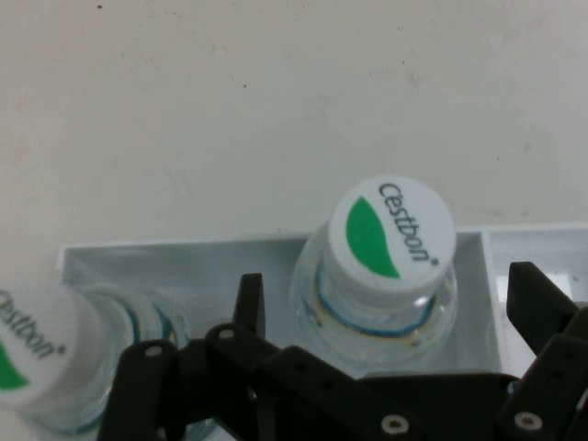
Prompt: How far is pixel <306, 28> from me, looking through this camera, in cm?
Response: Depth: 40.8 cm.

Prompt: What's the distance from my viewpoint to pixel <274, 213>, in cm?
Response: It's roughly 35.5 cm from the lens.

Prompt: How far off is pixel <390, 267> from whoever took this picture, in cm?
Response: Roughly 13.7 cm from the viewpoint.

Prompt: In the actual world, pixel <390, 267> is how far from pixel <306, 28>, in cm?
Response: Best guess: 31.2 cm.

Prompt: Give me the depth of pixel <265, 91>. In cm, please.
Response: The depth is 39.0 cm.

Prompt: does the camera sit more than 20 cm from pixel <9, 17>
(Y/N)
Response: Y

